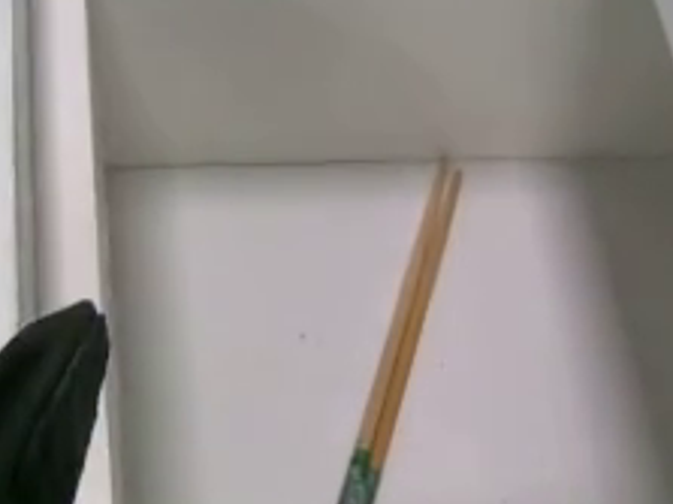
### What's the camera depth reading for the open drawer at x=236, y=481? Use centimeters. Roughly is fine.
Roughly 41 cm

### Straight-line distance, the open drawer at x=236, y=481 to pixel x=161, y=155? Use centimeters. Roughly is fine.
Roughly 16 cm

### How much distance separates the camera from pixel x=251, y=239? Use centimeters. Roughly is fine.
Roughly 47 cm

### what is distance of pixel x=577, y=101 to the camera
Use centimeters. Roughly is fine.
Roughly 48 cm

### Please report the distance between the lens and pixel x=647, y=167. Use centimeters. Roughly is fine.
Roughly 51 cm

### In this picture, how far from the camera is pixel x=230, y=405? Use centimeters. Roughly is fine.
Roughly 43 cm

### i need the depth for pixel x=161, y=155
Use centimeters. Roughly is fine.
Roughly 48 cm

### depth from camera for pixel x=387, y=188
Use centimeters. Roughly is fine.
Roughly 49 cm

